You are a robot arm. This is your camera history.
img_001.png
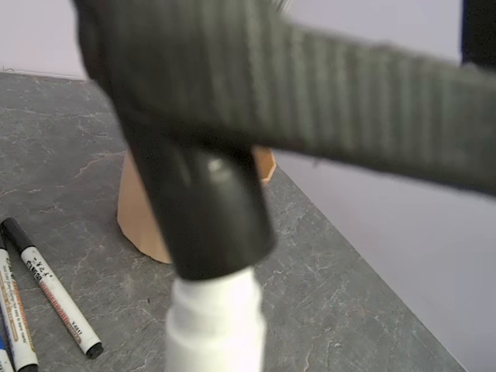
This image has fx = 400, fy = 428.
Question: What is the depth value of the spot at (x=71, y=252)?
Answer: The spot at (x=71, y=252) sits about 34.1 cm away.

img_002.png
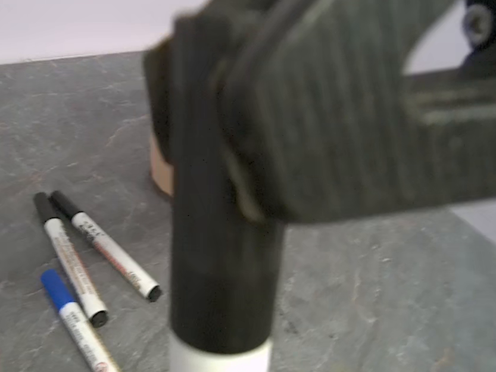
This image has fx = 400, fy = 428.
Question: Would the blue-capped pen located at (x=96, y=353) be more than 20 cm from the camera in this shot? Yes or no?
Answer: Yes.

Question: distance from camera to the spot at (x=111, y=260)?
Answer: It's roughly 32.2 cm from the lens.

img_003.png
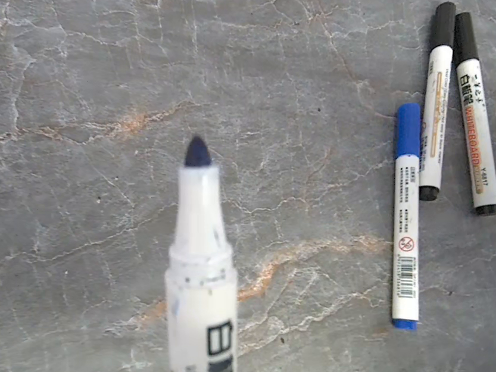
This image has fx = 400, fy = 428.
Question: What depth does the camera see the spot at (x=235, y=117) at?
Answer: I'd estimate 25.4 cm.

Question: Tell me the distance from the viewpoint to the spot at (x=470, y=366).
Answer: Estimated at 27.1 cm.

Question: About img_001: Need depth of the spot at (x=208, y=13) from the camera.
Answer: Approximately 3.6 cm.

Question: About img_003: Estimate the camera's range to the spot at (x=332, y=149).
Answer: It's about 27.3 cm away.

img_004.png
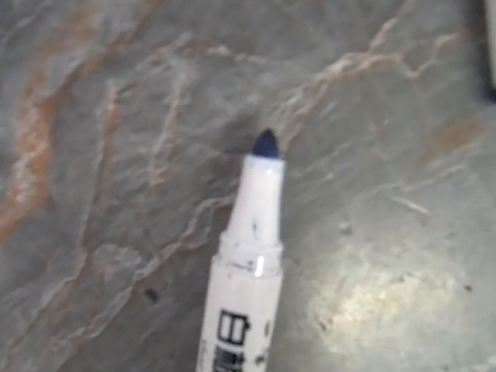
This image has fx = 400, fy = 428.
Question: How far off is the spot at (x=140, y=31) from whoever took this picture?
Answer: 7.5 cm.

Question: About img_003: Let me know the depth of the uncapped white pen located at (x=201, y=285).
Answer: The depth is 6.6 cm.

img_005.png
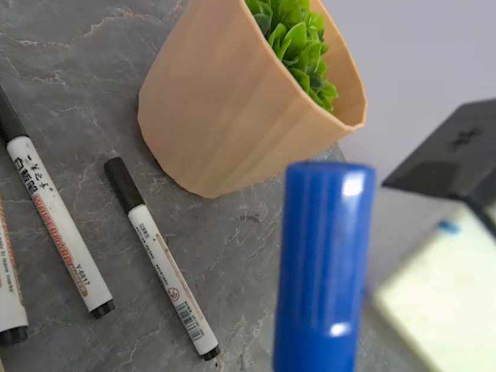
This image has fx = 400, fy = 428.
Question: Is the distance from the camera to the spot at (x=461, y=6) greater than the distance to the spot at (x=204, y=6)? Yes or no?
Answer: Yes.

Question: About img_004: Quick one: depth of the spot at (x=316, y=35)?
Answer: Maybe 7.9 cm.

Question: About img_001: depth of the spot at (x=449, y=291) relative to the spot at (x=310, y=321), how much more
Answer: by 17.0 cm

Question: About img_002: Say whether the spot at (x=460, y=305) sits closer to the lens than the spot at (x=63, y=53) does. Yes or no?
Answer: Yes.

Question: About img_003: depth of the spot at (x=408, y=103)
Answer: Depth: 29.3 cm.

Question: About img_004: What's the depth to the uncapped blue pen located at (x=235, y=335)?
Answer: The uncapped blue pen located at (x=235, y=335) sits about 7.3 cm away.

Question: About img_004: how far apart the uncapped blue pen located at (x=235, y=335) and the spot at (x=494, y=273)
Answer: Somewhere around 5.6 cm.

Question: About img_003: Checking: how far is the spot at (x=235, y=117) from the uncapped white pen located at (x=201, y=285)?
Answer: My estimate is 19.6 cm.

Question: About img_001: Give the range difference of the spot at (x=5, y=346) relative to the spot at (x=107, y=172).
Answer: -20.0 cm.

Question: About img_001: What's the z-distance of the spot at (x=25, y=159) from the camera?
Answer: Close to 39.7 cm.

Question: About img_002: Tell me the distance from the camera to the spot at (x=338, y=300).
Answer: About 38.8 cm.

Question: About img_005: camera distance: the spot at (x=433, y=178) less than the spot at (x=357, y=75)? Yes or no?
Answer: Yes.

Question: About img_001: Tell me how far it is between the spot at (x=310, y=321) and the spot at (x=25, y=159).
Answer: Around 34.6 cm.

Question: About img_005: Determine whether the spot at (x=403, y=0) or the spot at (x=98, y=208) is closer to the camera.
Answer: Looks like the spot at (x=98, y=208).

